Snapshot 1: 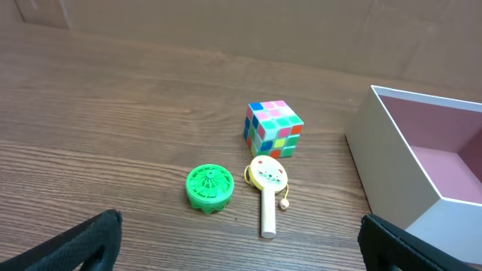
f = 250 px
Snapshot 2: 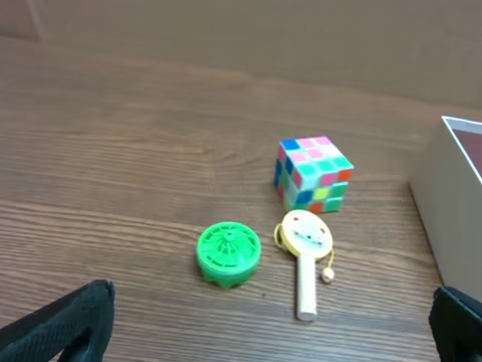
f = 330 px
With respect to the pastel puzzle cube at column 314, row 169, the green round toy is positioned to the left in the frame.
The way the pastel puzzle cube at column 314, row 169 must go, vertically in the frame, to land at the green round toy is down.
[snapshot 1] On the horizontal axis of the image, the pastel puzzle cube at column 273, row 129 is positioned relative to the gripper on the right.
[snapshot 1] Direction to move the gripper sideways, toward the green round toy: left.
